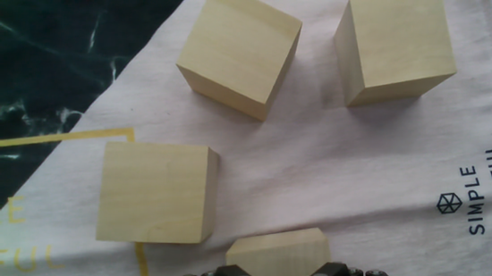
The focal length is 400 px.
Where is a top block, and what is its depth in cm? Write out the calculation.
Pixel: (394, 52)
Edges: (337, 55), (449, 38)
Span in the image = sqrt((449 - 337)^2 + (55 - 38)^2) = 113 px
Physical span ≈ 7.8 cm
Distance from the camera = focal length * physical span / span in the image = 400 * 7.8 / 113 = 27.6 cm
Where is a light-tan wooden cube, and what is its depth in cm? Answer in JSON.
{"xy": [279, 257], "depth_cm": 24.1}
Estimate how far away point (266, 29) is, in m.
0.25
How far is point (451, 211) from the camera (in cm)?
30.5
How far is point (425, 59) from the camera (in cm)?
25.7
